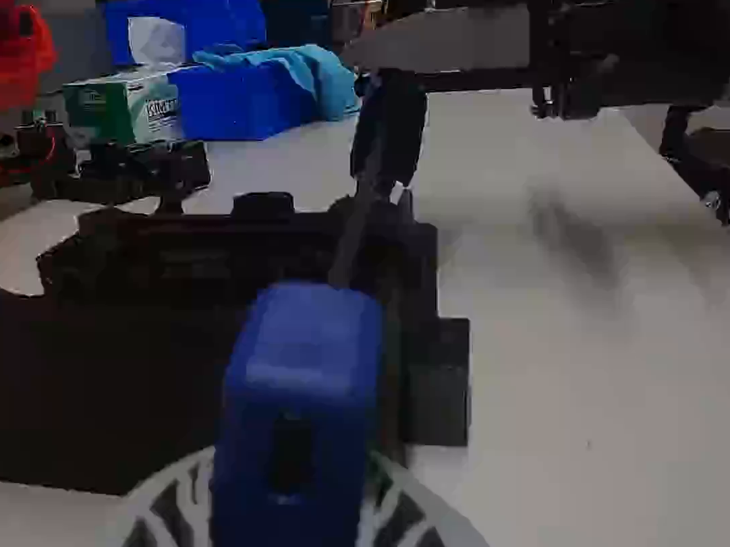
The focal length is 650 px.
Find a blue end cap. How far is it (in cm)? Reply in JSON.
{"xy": [304, 365], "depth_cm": 10.3}
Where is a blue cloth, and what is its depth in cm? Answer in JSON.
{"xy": [322, 77], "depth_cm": 72.3}
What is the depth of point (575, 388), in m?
0.210
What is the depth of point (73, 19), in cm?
75.7
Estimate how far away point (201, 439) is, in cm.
16.3
